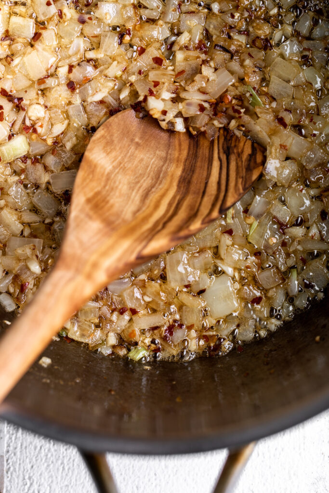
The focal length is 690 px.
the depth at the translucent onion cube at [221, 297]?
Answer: Roughly 9.2 inches from the viewpoint.
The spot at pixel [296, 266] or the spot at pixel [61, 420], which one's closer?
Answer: The closer one is the spot at pixel [61, 420].
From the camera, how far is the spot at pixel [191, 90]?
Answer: 8.8 inches.
